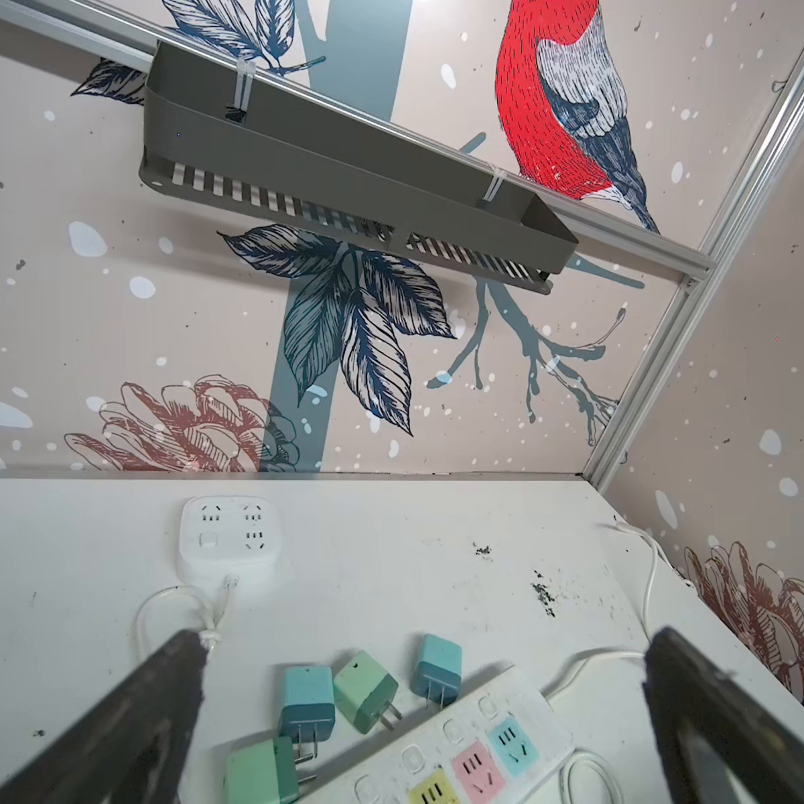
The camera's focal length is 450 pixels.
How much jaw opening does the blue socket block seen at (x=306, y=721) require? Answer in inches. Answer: The real width of the blue socket block seen at (x=306, y=721) is roughly 1.6 inches.
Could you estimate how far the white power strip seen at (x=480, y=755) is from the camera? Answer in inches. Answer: The depth of the white power strip seen at (x=480, y=755) is 14.3 inches.
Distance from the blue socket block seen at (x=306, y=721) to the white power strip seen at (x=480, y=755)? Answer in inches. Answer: A straight line from the white power strip seen at (x=480, y=755) to the blue socket block seen at (x=306, y=721) would be 5.6 inches long.
